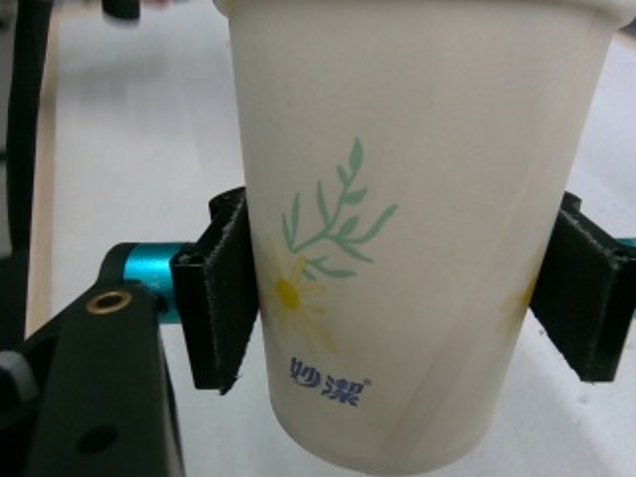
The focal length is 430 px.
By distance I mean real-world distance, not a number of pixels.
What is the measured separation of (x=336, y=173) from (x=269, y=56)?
20 millimetres

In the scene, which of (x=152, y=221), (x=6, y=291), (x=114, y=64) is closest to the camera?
(x=152, y=221)

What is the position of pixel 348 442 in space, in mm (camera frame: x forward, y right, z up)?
(86, 6, -41)

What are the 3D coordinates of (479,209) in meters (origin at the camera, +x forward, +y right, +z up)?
(0.064, 0.025, 0.004)

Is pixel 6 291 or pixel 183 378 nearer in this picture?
pixel 183 378

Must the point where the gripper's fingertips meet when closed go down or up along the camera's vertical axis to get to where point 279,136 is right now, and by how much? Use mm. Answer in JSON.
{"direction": "up", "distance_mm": 22}

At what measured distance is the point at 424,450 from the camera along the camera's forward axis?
0.085m

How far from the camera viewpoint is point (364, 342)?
0.246 feet

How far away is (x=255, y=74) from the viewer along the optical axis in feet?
0.222

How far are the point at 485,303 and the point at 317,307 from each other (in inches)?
1.16

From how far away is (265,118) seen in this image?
0.069m

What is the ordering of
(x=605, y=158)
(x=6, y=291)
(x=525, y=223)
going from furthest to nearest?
(x=6, y=291) → (x=605, y=158) → (x=525, y=223)

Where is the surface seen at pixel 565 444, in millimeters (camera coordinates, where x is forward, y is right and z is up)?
(153, 92, -77)

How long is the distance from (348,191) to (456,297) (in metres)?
0.025

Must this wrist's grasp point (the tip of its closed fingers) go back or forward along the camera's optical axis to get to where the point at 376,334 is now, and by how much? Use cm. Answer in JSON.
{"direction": "back", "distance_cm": 3.7}

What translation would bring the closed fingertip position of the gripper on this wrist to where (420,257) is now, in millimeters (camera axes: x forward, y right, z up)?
(-44, -3, 3)

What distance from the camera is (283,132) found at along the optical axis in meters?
0.067

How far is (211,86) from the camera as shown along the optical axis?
1.139ft

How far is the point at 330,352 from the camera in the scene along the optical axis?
0.079 m

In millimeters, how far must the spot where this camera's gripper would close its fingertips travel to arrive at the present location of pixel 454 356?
39

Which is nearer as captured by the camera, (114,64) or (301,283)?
(301,283)

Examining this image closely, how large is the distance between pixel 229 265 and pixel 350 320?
25 mm

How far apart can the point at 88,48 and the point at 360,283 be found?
0.428m

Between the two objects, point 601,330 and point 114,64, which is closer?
point 601,330

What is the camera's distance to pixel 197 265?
0.074 meters

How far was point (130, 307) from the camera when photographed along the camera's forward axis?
6.9cm

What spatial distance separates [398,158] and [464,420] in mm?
57
